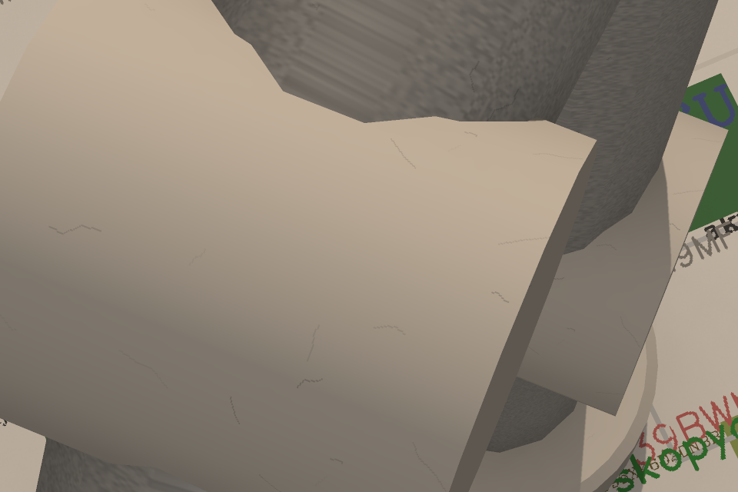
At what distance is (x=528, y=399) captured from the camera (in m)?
0.819

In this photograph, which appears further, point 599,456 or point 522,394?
point 599,456

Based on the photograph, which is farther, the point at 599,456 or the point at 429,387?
the point at 599,456

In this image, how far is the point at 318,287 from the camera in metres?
0.433

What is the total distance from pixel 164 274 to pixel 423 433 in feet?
0.159

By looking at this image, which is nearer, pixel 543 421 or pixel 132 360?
pixel 132 360

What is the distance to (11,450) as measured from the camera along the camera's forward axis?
0.917 m

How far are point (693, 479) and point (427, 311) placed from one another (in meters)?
0.498

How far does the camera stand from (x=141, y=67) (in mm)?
445

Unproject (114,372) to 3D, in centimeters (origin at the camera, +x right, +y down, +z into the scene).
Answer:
(-4.1, 2.1, 44.4)

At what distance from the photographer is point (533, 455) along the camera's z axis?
88.1 cm

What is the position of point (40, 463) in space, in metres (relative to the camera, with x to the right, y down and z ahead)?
(-0.110, 0.073, 0.916)

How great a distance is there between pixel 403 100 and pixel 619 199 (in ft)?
0.808

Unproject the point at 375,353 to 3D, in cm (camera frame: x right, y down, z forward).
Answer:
(0.1, 1.7, 43.2)

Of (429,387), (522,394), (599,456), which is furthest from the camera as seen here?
(599,456)

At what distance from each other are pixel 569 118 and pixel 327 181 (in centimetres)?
21.3

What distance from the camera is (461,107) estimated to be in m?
0.451

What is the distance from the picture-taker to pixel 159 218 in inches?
17.15

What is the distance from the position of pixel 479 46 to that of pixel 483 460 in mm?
442

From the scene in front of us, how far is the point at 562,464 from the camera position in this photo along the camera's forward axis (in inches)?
34.66

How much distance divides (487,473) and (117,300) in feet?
1.486

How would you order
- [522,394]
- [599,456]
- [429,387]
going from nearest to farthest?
[429,387], [522,394], [599,456]

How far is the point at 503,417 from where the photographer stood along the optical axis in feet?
2.736
